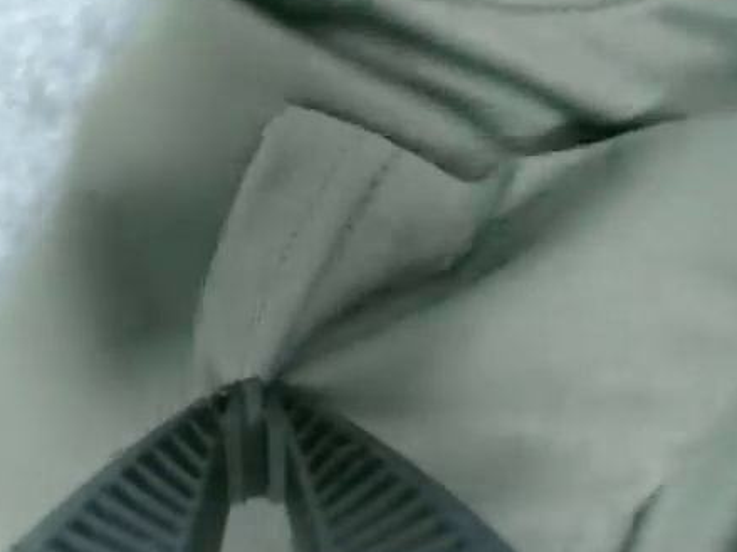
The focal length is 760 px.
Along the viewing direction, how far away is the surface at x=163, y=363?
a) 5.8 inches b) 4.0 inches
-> a
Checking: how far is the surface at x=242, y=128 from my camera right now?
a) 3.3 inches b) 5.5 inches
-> b
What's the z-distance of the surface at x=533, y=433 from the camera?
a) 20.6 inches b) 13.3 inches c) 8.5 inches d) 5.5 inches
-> d
